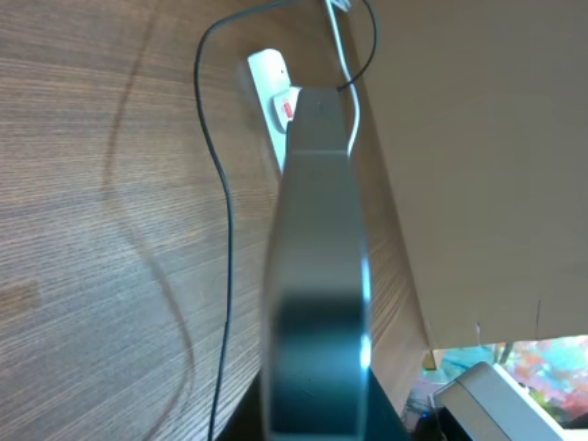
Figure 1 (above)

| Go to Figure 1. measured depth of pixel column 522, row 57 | 76 cm |
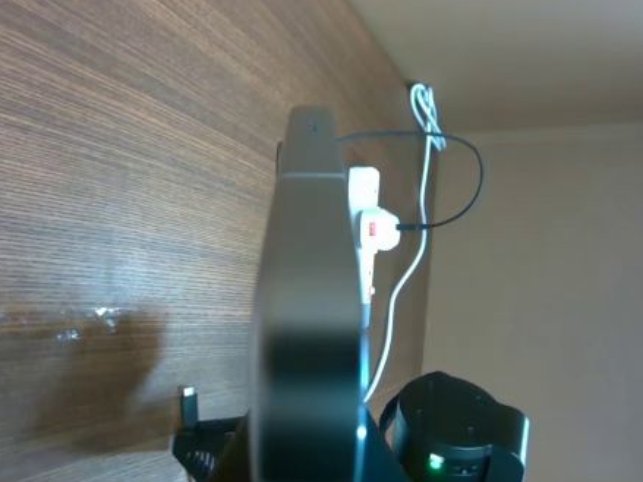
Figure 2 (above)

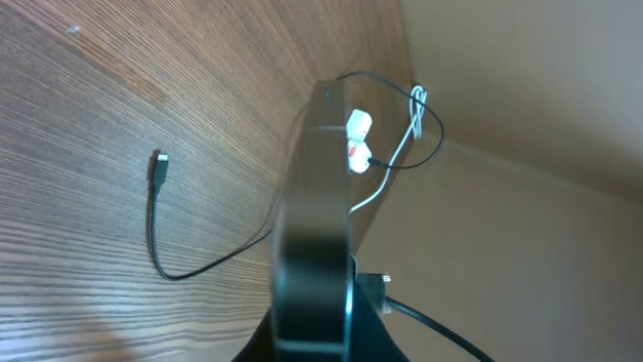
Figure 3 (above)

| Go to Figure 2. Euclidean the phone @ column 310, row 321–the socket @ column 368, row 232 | 52 cm |
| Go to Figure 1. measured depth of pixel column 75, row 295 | 30 cm |
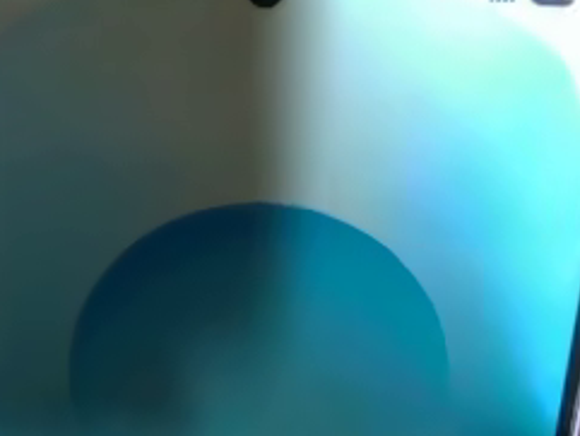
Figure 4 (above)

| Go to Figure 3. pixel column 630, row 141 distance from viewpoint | 62 cm |
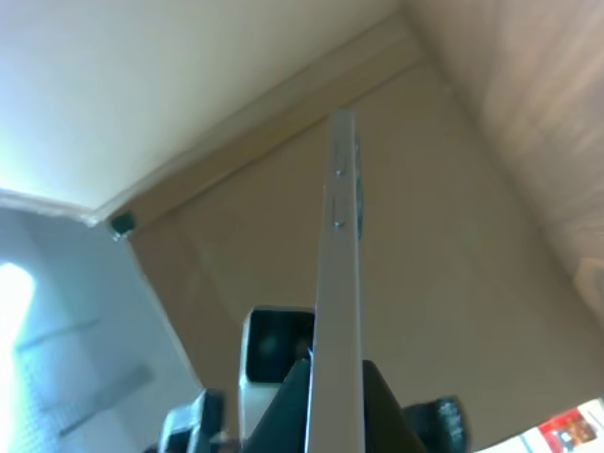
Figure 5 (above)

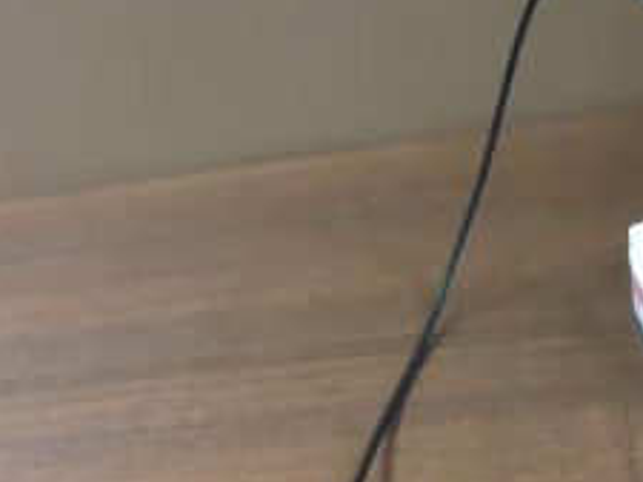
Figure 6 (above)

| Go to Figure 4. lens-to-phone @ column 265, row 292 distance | 9 cm |
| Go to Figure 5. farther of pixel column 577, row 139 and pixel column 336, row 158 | pixel column 577, row 139 |
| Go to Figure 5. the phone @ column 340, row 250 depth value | 9 cm |
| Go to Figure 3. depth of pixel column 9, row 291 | 25 cm |
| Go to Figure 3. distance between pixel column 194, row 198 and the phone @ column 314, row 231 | 34 cm |
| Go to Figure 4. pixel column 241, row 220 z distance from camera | 8 cm |
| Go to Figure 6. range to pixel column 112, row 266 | 56 cm |
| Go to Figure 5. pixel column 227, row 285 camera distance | 93 cm |
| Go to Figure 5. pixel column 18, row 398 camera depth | 216 cm |
